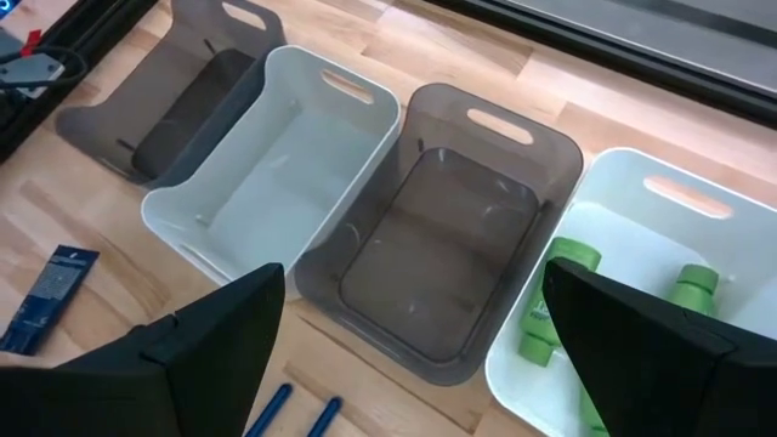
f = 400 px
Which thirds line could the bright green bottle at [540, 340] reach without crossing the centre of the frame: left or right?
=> right
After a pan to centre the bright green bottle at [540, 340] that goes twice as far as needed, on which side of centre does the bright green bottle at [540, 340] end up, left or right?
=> left
